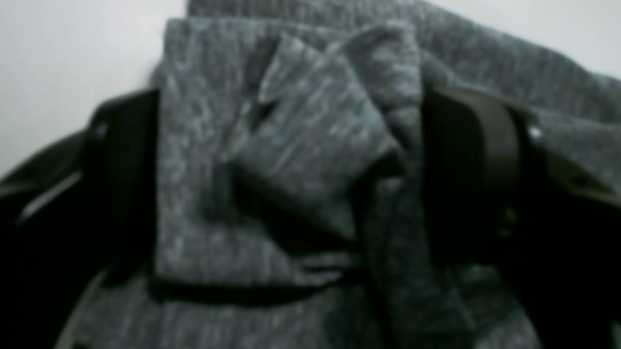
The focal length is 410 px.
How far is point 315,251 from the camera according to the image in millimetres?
105

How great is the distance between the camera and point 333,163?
92 millimetres

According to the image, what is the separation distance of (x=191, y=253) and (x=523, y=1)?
6.53 inches

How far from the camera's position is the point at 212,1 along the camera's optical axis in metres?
0.124

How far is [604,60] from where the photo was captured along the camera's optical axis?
182mm

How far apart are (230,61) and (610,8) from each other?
18.9cm

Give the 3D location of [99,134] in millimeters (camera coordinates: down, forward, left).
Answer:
(-7, 73, 38)

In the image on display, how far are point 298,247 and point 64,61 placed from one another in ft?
0.270

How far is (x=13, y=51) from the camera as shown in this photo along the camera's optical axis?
0.107 metres

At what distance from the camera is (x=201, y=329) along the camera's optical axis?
101mm

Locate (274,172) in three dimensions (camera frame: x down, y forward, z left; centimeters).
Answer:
(-0.1, 9.2, 0.8)

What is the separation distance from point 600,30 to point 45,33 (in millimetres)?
220

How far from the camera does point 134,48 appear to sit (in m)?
0.116

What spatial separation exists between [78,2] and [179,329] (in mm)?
94

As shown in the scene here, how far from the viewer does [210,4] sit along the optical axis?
4.89 inches

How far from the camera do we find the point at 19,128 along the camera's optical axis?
0.351ft

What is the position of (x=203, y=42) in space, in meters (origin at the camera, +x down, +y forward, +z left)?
(-0.033, 0.099, 0.027)
